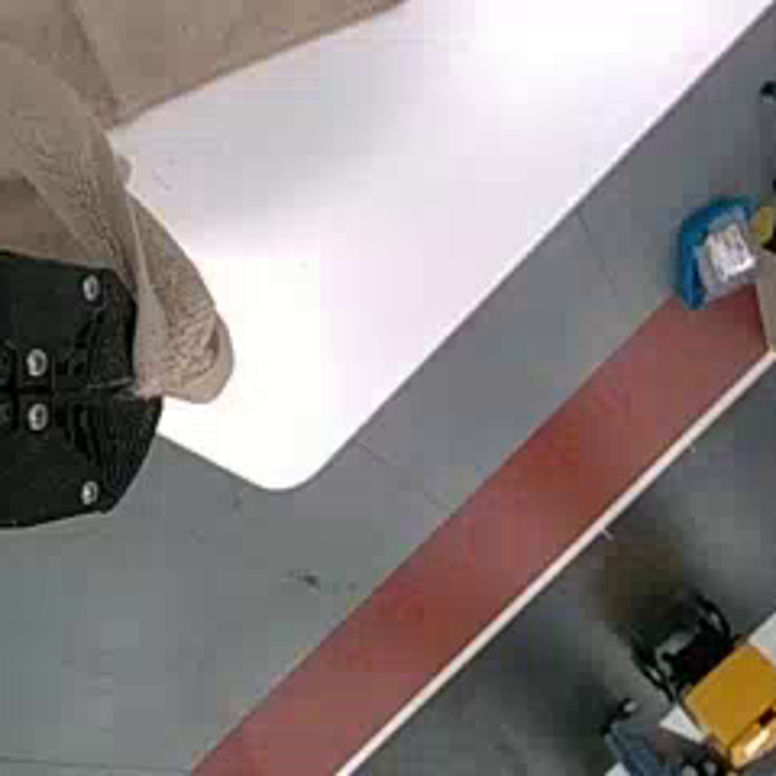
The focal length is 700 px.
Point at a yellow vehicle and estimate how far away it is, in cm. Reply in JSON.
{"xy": [716, 674], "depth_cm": 404.3}
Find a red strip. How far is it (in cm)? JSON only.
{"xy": [690, 350], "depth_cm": 253.5}
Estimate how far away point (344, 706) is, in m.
2.647
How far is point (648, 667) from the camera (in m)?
4.443
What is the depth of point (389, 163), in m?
0.476
